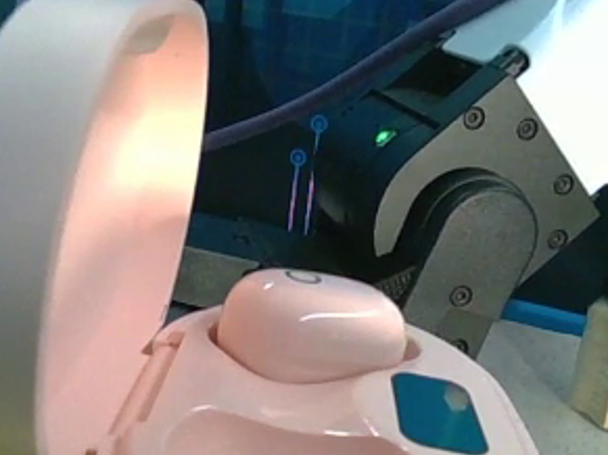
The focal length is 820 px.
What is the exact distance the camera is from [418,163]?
225 mm

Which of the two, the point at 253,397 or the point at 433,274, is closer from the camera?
the point at 253,397

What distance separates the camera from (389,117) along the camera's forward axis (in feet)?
0.83

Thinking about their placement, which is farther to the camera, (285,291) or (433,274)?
(433,274)

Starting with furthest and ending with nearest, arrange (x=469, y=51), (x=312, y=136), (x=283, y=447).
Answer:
(x=312, y=136), (x=469, y=51), (x=283, y=447)

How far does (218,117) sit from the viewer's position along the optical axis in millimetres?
866

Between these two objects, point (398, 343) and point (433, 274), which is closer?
point (398, 343)

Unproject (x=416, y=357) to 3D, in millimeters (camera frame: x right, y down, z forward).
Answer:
(12, 14, 87)

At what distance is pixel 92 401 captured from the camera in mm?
70

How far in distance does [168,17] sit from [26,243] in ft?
0.10

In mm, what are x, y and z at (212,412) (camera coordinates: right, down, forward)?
(-8, 16, 72)

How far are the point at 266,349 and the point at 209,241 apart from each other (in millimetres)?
167

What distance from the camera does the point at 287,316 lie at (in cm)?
8.0

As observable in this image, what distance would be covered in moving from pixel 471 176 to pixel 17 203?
187 mm

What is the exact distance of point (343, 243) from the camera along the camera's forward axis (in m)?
0.26

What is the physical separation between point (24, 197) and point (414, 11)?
75.0 centimetres

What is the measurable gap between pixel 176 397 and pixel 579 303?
756 millimetres

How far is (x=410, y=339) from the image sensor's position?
9.1 centimetres

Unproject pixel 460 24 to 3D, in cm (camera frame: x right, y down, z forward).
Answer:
(5.3, -6.9, 27.4)

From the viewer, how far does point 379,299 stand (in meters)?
0.08

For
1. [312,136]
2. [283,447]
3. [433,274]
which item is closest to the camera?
[283,447]

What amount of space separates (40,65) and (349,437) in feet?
0.13

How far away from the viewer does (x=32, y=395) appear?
0.05 m
